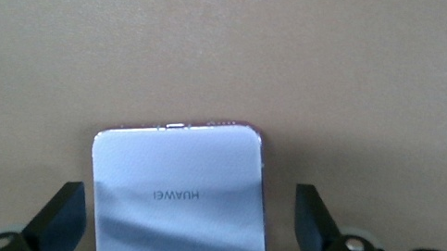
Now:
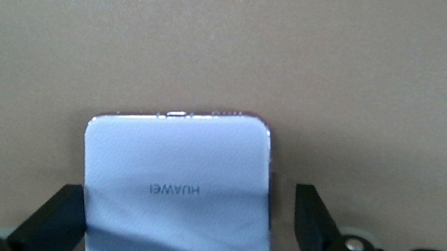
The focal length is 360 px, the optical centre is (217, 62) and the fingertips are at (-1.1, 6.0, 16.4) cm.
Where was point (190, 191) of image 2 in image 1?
[191, 196]
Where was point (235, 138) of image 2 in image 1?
[229, 146]
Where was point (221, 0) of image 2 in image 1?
[206, 17]
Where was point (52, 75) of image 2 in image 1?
[57, 100]
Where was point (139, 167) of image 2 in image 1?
[143, 176]
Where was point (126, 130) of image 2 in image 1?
[129, 142]
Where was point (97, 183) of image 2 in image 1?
[105, 192]
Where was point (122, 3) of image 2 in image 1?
[115, 28]
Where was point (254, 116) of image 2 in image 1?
[246, 124]
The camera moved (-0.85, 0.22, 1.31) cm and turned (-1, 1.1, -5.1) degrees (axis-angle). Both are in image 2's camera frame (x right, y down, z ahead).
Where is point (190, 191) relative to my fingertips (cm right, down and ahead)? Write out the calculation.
Match in image 1: (191, 196)
Lens distortion: small
With the camera's turn undone = (191, 196) rotated by (1, -1.1, 5.1) degrees = (173, 186)
Shift in x = 173 - 190 = -17 px
Pixels from centre = 173 - 217 = -44 px
Depth = (focal length · move right - pixels from centre · move ahead) / shift = (360 · (-0.85) - (-44) · 1.31) / (-17) = (-306 - (-57.64)) / (-17) = -248.36 / (-17) = 14.6 cm
Right of the camera = (x - centre x) · depth / focal length = (190 - 217) · 14.6 / 360 = -1.1 cm
Down from the camera = (y - centre y) · depth / focal length = (191 - 62) · 14.6 / 360 = 5.2 cm
From the fingertips = (right, down, depth) - fingertips = (-1.1, 5.2, 14.6) - (-1.1, 6.0, 16.4) = (0.0, -0.8, -1.8) cm
Would closing now pinch that exact spot? yes
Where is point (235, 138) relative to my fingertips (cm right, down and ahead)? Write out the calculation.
Match in image 1: (229, 146)
Lens distortion: small
With the camera's turn undone = (229, 146) rotated by (1, -1.1, 5.1) degrees = (215, 140)
Shift in x = 215 - 235 = -20 px
Pixels from centre = 215 - 217 = -2 px
Depth = (focal length · move right - pixels from centre · move ahead) / shift = (360 · (-0.85) - (-2) · 1.31) / (-20) = (-306 - (-2.62)) / (-20) = -303.38 / (-20) = 15.2 cm
Right of the camera = (x - centre x) · depth / focal length = (235 - 217) · 15.2 / 360 = 0.8 cm
Down from the camera = (y - centre y) · depth / focal length = (138 - 62) · 15.2 / 360 = 3.2 cm
From the fingertips = (right, down, depth) - fingertips = (0.8, 3.2, 15.2) - (-1.1, 6.0, 16.4) = (1.9, -2.8, -1.2) cm
Would closing now pinch that exact spot? no
